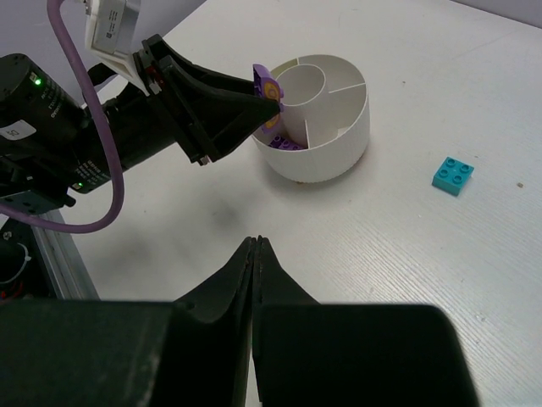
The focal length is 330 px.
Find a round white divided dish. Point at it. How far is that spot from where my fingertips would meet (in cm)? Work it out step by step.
Where the fingertips would meet: pixel (257, 245), depth ≈ 14.9 cm
Round white divided dish: pixel (324, 116), depth ≈ 38.4 cm
Forward = object depth - fingertip depth = 38.4 - 14.9 = 23.5 cm
Right of the fingertips ≈ 6.8 cm
Down from the fingertips ≈ -12.3 cm
Total distance = √(forward² + right² + down²) = √(23.5² + 6.8² + (-12.3)²) = 27.4 cm
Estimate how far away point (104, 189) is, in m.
0.570
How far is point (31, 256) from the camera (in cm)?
53.9
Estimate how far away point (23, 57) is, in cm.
24.0
